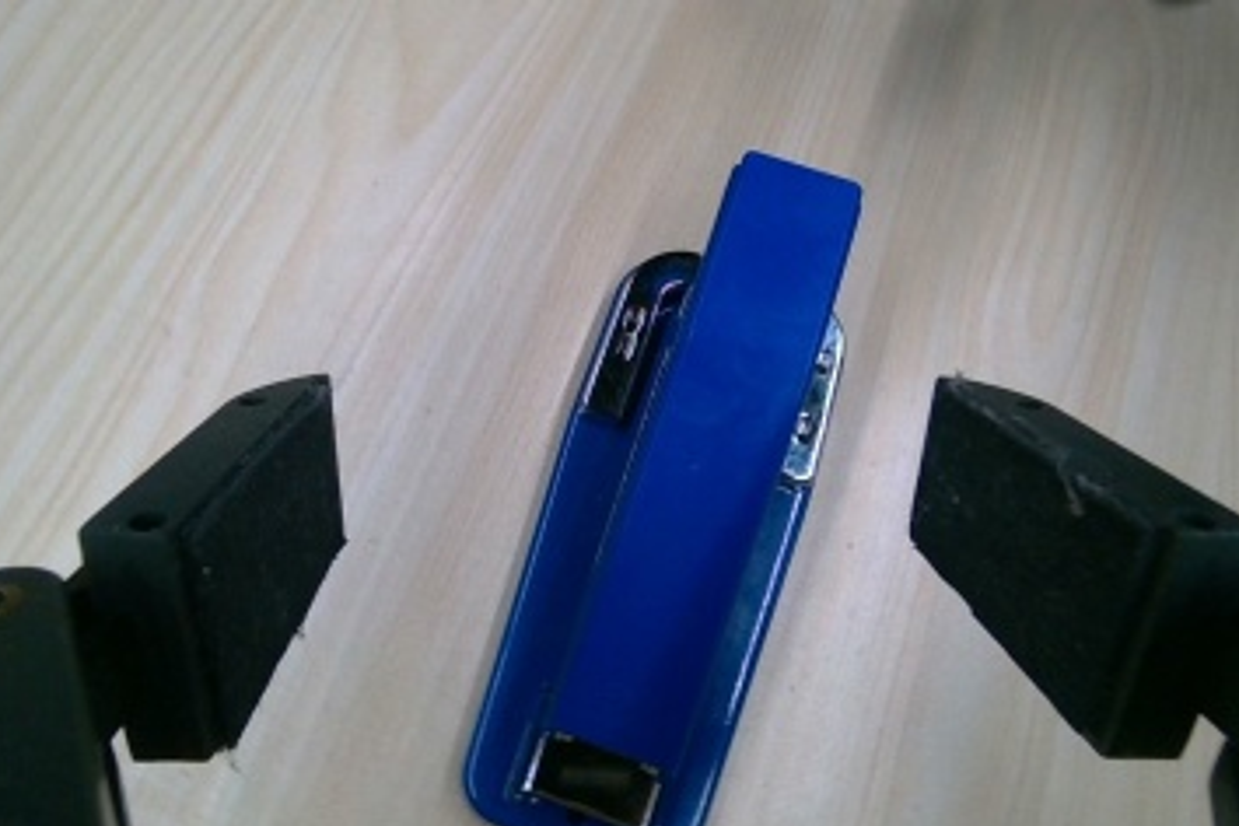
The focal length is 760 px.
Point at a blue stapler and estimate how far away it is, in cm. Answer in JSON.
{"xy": [691, 442], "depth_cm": 13.0}
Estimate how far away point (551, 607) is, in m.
0.162
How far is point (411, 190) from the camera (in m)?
0.204
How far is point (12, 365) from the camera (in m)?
0.184
